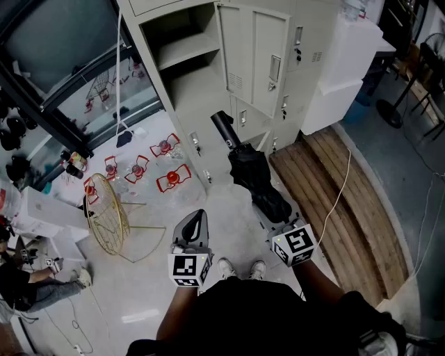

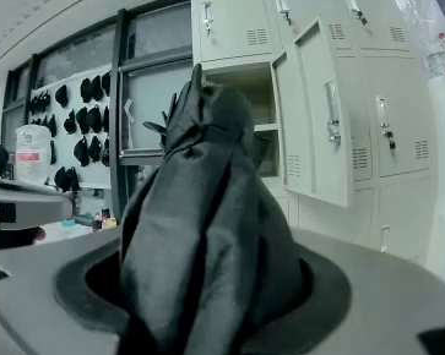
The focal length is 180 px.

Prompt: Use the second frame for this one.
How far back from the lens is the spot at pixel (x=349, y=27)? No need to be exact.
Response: approx. 0.46 m

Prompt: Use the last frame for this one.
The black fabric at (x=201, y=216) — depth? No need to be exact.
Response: approx. 0.08 m

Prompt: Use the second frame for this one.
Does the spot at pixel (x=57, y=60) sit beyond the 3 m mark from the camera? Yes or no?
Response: no

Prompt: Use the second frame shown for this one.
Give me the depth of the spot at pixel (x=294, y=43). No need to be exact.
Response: approx. 0.39 m

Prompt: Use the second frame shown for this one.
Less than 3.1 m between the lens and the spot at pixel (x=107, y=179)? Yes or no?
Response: yes

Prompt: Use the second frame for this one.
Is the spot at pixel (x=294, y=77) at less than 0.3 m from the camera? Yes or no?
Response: no

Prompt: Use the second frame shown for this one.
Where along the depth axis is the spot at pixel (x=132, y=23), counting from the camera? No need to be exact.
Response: approx. 1.31 m

